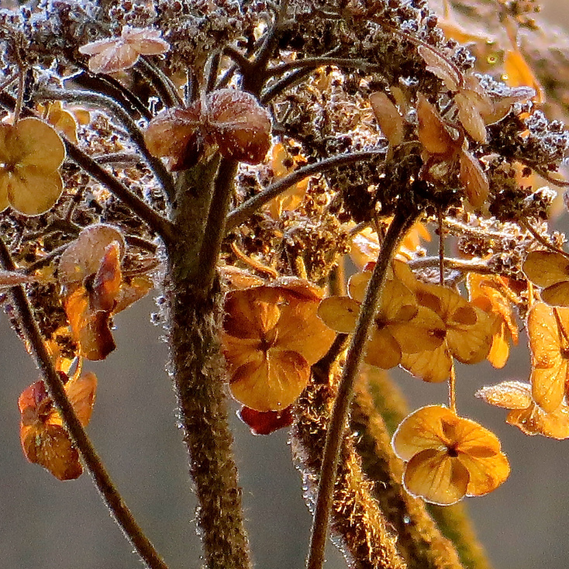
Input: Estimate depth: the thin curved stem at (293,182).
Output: approx. 254 millimetres
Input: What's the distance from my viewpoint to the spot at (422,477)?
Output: approx. 259 millimetres
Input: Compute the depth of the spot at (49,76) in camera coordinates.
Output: approx. 238 millimetres
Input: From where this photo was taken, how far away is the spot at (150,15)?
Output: approx. 225 millimetres
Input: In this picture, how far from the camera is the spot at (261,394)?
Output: approx. 257 millimetres
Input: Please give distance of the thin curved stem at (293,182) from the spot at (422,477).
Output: approx. 72 millimetres
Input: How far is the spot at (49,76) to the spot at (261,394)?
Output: approx. 84 millimetres
